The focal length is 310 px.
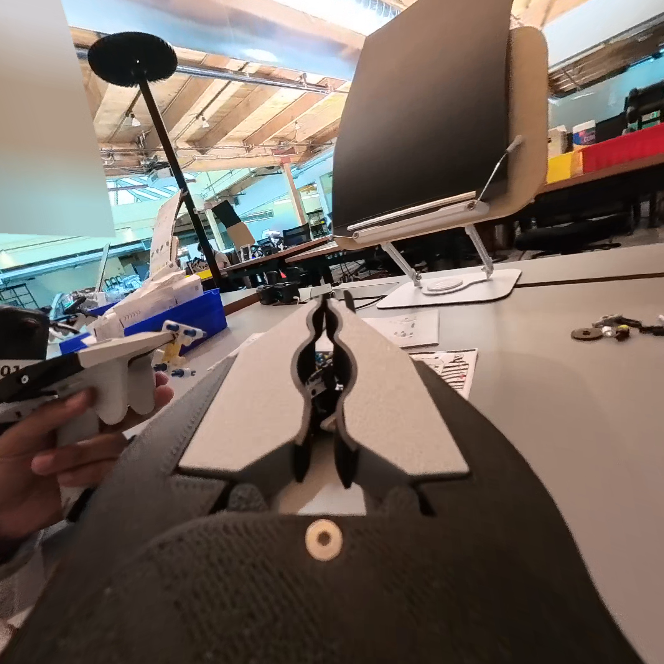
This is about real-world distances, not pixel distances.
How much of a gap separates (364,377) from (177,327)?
0.198m

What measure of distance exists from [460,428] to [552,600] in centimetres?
3.3

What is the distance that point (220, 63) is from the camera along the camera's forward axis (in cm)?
392.1

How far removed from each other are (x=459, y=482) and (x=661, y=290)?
1.465 feet

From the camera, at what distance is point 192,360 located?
61.3 centimetres

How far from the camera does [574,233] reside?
1694mm

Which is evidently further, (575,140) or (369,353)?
(575,140)

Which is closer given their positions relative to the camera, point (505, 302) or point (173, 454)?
point (173, 454)

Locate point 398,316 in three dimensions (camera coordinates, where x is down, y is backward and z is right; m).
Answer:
(-0.027, -0.520, 0.111)

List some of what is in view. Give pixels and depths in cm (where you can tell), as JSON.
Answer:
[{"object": "blue bin", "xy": [181, 315]}, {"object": "worktop", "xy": [555, 437], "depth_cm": 20.6}, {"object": "silver stand", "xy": [449, 216], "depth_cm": 42.6}]

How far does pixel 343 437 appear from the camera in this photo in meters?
0.073

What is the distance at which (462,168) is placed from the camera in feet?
1.368

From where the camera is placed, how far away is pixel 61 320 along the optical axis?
1.551 metres

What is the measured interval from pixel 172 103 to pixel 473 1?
5937 millimetres

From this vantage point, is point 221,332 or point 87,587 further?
point 221,332

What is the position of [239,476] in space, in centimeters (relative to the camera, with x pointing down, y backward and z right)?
(2.9, -6.3, -1.9)

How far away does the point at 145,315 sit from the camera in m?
0.626

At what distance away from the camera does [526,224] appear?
206.0 centimetres
